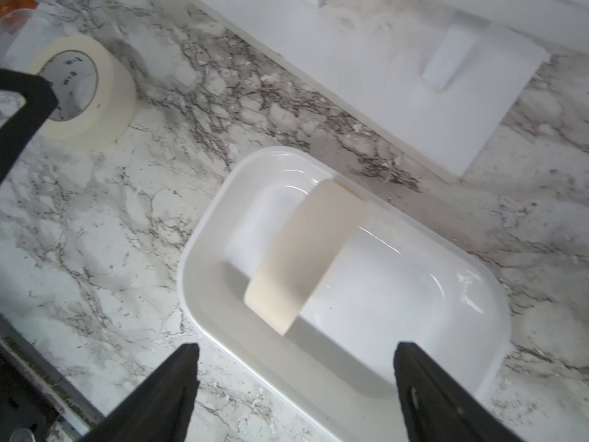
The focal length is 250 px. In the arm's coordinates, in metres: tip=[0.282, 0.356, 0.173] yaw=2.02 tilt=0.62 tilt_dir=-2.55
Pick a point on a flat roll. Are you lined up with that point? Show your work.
Flat roll: at (104, 96)
Where the gripper would land if lowered vertically: (311, 298)
Gap right in the image ≈ -0.218 m
Gap up in the image ≈ 0.196 m
Image right, in the arm's axes = (cos(yaw), sin(yaw)) = (cos(2.02), sin(2.02)) = (-0.434, 0.901)
Image up, in the arm's axes = (-sin(yaw), cos(yaw)) = (-0.901, -0.434)
Move = gap right · image right + gap up · image up = -0.218 · (-0.434, 0.901) + 0.196 · (-0.901, -0.434) = (-0.082, -0.281) m
Goal = tip + move = (0.282, 0.356) + (-0.082, -0.281) = (0.200, 0.075) m
Distance to move = √((-0.082)² + (-0.281)²) = 0.293 m
Lined up (within 0.02 m)? 0.293 ≥ 0.02, so no
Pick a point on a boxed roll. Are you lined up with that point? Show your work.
Boxed roll: at (299, 260)
Where the gripper would land if lowered vertically: (311, 298)
Gap right in the image ≈ -0.005 m
Gap up in the image ≈ 0.037 m
Image right, in the arm's axes = (cos(yaw), sin(yaw)) = (cos(2.02), sin(2.02)) = (-0.434, 0.901)
Image up, in the arm's axes = (-sin(yaw), cos(yaw)) = (-0.901, -0.434)
Move = gap right · image right + gap up · image up = -0.005 · (-0.434, 0.901) + 0.037 · (-0.901, -0.434) = (-0.031, -0.021) m
Goal = tip + move = (0.282, 0.356) + (-0.031, -0.021) = (0.251, 0.335) m
Distance to move = √((-0.031)² + (-0.021)²) = 0.037 m
Lined up (within 0.02 m)? 0.037 ≥ 0.02, so no
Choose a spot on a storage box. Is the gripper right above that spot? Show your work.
Storage box: at (204, 275)
Where the gripper would land if lowered vertically: (311, 298)
Gap right in the image ≈ -0.102 m
Gap up in the image ≈ 0.023 m
Image right, in the arm's axes = (cos(yaw), sin(yaw)) = (cos(2.02), sin(2.02)) = (-0.434, 0.901)
Image up, in the arm's axes = (-sin(yaw), cos(yaw)) = (-0.901, -0.434)
Move = gap right · image right + gap up · image up = -0.102 · (-0.434, 0.901) + 0.023 · (-0.901, -0.434) = (0.024, -0.102) m
Goal = tip + move = (0.282, 0.356) + (0.024, -0.102) = (0.306, 0.254) m
Distance to move = √(0.024² + (-0.102)²) = 0.105 m
Lined up (within 0.02 m)? 0.105 ≥ 0.02, so no
